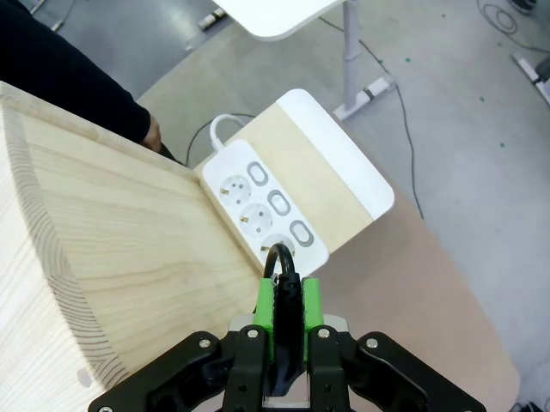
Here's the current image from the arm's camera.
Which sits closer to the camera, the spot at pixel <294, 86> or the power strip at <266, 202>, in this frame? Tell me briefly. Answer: I'd say the power strip at <266, 202>.
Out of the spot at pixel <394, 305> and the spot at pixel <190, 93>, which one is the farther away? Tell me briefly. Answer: Farther: the spot at pixel <190, 93>
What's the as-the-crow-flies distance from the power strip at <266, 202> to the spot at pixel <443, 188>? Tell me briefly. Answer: The distance is about 112 cm.
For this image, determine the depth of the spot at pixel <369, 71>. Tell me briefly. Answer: It's 135 cm away.
